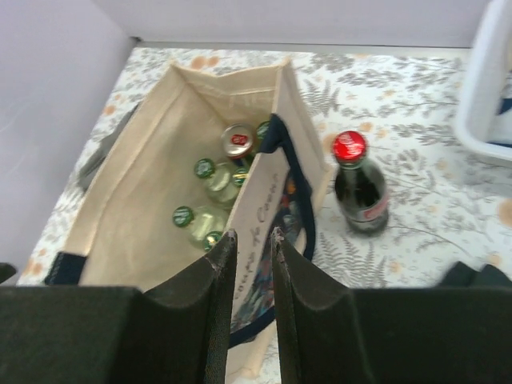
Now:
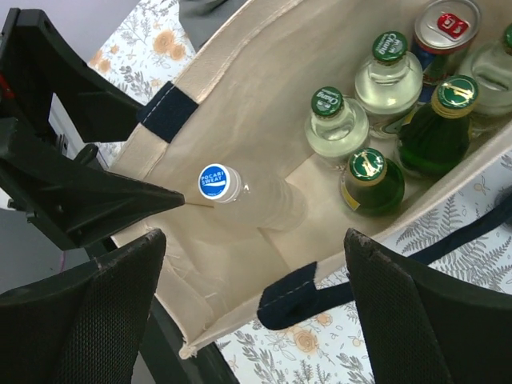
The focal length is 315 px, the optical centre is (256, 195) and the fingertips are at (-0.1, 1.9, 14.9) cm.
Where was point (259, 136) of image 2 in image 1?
[155, 259]
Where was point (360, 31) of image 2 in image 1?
[186, 166]
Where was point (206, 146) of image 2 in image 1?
[110, 281]
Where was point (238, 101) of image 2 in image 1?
[120, 242]
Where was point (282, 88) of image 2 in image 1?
[152, 221]
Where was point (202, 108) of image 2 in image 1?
[91, 258]
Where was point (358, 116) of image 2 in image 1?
[215, 215]
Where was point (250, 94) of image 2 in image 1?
[128, 234]
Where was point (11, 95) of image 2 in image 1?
out of view
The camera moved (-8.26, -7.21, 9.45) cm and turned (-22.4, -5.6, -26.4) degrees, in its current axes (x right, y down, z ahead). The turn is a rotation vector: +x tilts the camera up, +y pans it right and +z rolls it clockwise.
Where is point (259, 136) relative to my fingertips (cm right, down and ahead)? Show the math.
Match in image 1: (155, 259)
Lens distortion: small
Corrected for the turn = (155, 259) rotated by (22.4, 5.6, 26.4) degrees = (196, 94)
Shift in x = 196 - 259 = -63 px
Pixels from centre = 196 - 256 = -60 px
Depth = (focal length * move right - pixels from centre * move ahead) / shift = (315 * (-8.26) - (-60) * 9.45) / (-63) = (-2601.9 - (-567)) / (-63) = -2034.9 / (-63) = 32.3 cm
Right of the camera = (x - centre x) * depth / focal length = (259 - 256) * 32.3 / 315 = 0.3 cm
Down from the camera = (y - centre y) * depth / focal length = (136 - 195) * 32.3 / 315 = -6.0 cm
Offset = (right, down, depth) - fingertips = (0.3, -6.0, 32.3) - (-0.1, 1.9, 14.9) = (0.4, -7.9, 17.4) cm
Would the fingertips close on that exact spot? no
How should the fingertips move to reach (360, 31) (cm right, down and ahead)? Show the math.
Match in image 1: (186, 166)
Lens distortion: small
Corrected for the turn = (186, 166) rotated by (22.4, 5.6, 26.4) degrees = (263, 10)
Shift in x = 263 - 360 = -97 px
Pixels from centre = 263 - 256 = 7 px
Depth = (focal length * move right - pixels from centre * move ahead) / shift = (315 * (-8.26) - 7 * 9.45) / (-97) = (-2601.9 - 66.15) / (-97) = -2668.05 / (-97) = 27.5 cm
Right of the camera ≈ 9.2 cm
Down from the camera ≈ -14.5 cm
Offset = (right, down, depth) - fingertips = (9.2, -14.5, 27.5) - (-0.1, 1.9, 14.9) = (9.3, -16.4, 12.6) cm
Would the fingertips close on that exact spot? no
